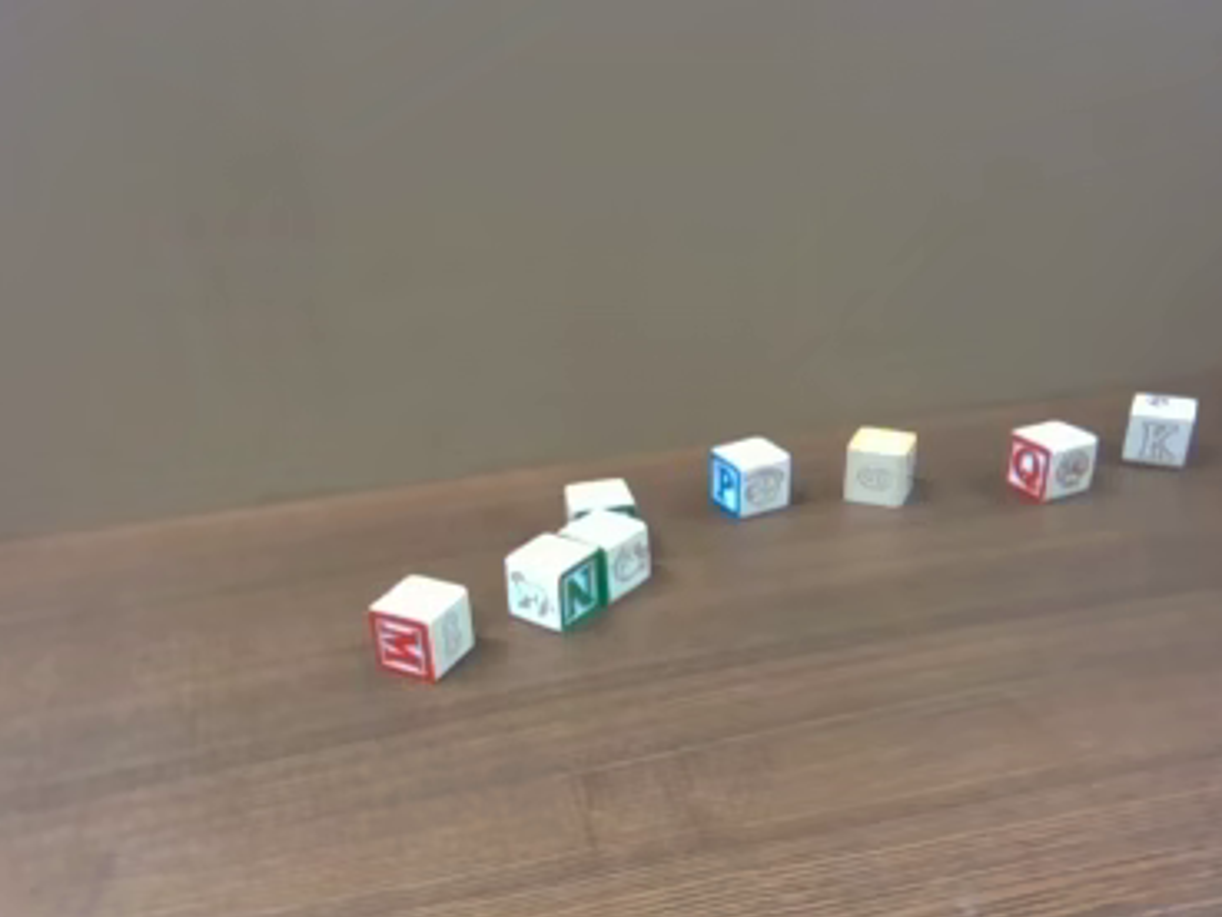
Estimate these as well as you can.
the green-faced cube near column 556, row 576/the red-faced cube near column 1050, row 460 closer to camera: The green-faced cube
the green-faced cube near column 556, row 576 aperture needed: 4.0 cm
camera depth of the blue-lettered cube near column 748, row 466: 54.0 cm
